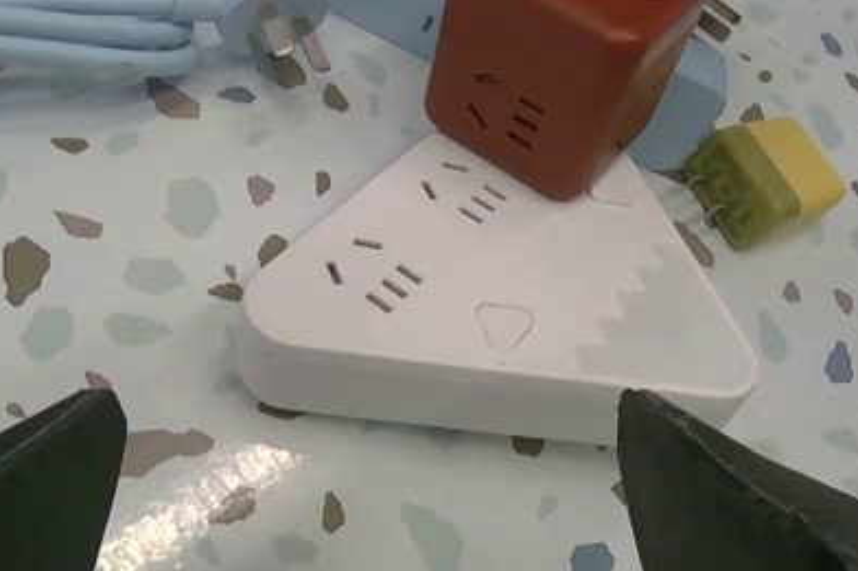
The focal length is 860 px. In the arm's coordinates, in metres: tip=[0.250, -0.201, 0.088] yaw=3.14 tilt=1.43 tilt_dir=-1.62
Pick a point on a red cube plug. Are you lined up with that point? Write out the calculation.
Red cube plug: pixel (572, 9)
Going straight down, the gripper lands at: (286, 534)
Offset right in the picture ≈ 0.047 m
Offset up in the picture ≈ 0.106 m
Picture right, in the arm's axes = (cos(yaw), sin(yaw)) = (cos(3.14), sin(3.14)) = (-1.000, 0.002)
Picture up, in the arm's axes = (-sin(yaw), cos(yaw)) = (-0.002, -1.000)
Move = offset right × picture right + offset up × picture up = 0.047 × (-1.000, 0.002) + 0.106 × (-0.002, -1.000) = (-0.047, -0.106) m
New position = tip + move = (0.250, -0.201) + (-0.047, -0.106) = (0.203, -0.307) m
Length of the move = √((-0.047)² + (-0.106)²) = 0.116 m
Lined up (within 0.02 m)? 0.116 ≥ 0.02, so no
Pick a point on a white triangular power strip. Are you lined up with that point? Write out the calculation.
White triangular power strip: pixel (456, 298)
Going straight down, the gripper lands at: (286, 534)
Offset right in the picture ≈ 0.034 m
Offset up in the picture ≈ 0.052 m
Picture right, in the arm's axes = (cos(yaw), sin(yaw)) = (cos(3.14), sin(3.14)) = (-1.000, 0.002)
Picture up, in the arm's axes = (-sin(yaw), cos(yaw)) = (-0.002, -1.000)
Move = offset right × picture right + offset up × picture up = 0.034 × (-1.000, 0.002) + 0.052 × (-0.002, -1.000) = (-0.034, -0.052) m
New position = tip + move = (0.250, -0.201) + (-0.034, -0.052) = (0.216, -0.253) m
Length of the move = √((-0.034)² + (-0.052)²) = 0.062 m
Lined up (within 0.02 m)? 0.062 ≥ 0.02, so no
